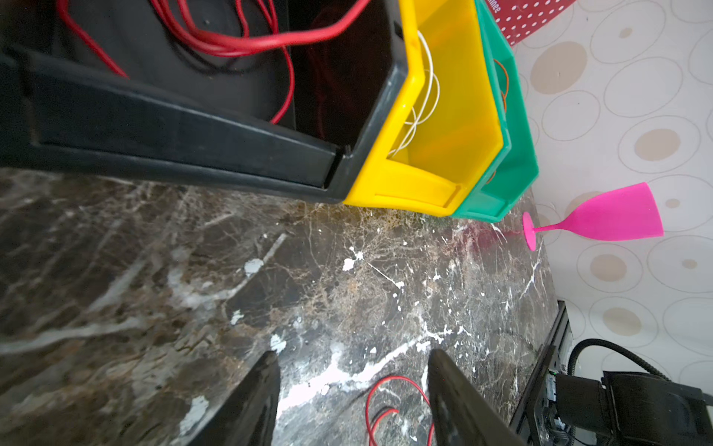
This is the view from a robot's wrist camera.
The forward distance from the fingertips along the gripper's axis to the marble is 0.7 inches.
The TCP must translate sideways to align with the yellow bin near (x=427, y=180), by 2.0 inches right.
To face the yellow bin head-on, the arm should shift in its camera frame up.
